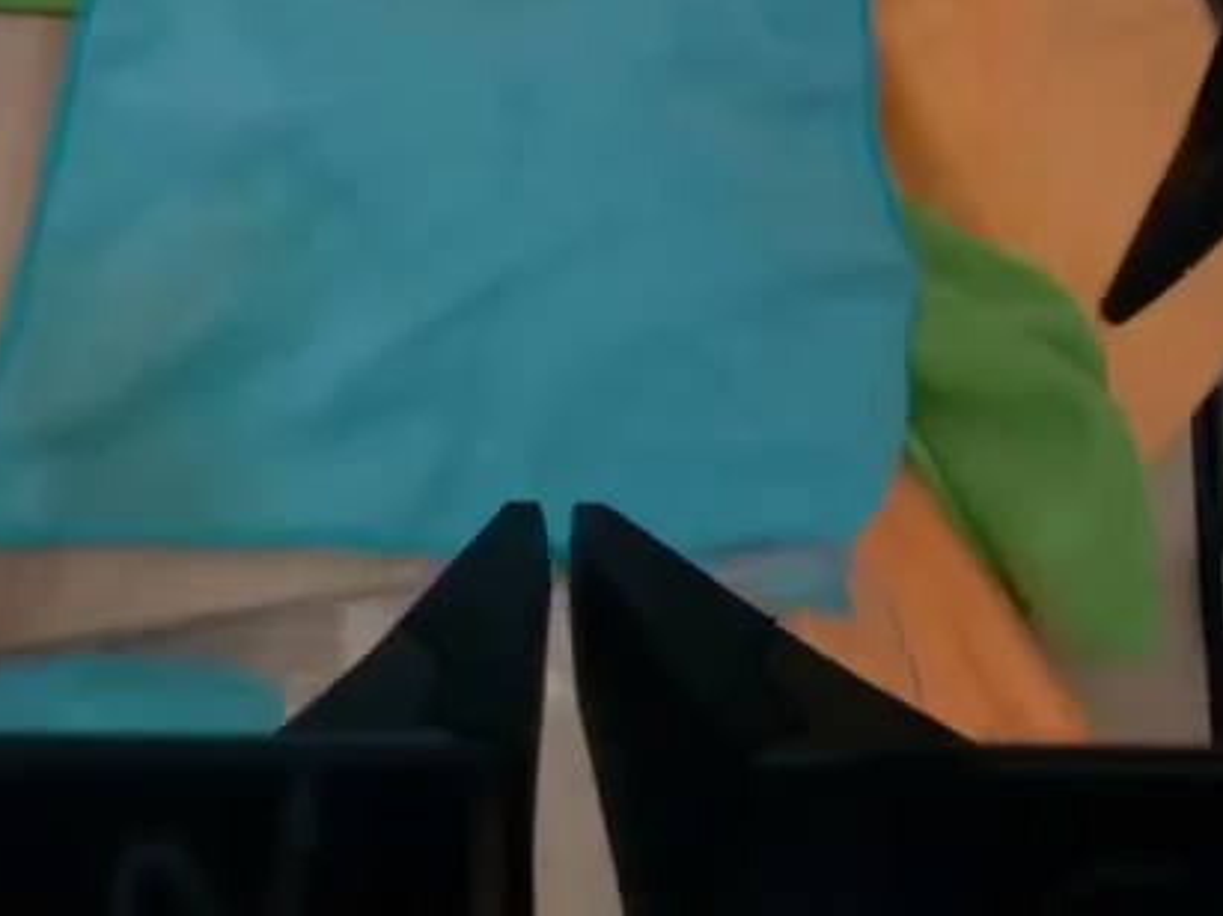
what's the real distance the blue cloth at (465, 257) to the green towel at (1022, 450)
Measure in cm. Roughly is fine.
20cm

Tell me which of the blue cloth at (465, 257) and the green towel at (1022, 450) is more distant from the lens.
the green towel

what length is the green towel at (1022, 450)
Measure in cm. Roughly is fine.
16cm

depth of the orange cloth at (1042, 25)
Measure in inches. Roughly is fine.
16in

